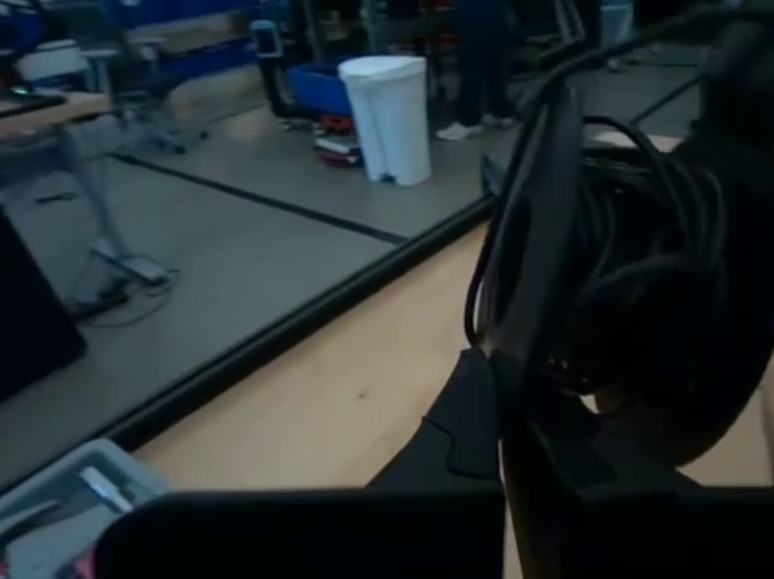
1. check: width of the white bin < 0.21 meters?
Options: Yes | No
No
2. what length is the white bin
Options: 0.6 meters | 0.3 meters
0.6 meters
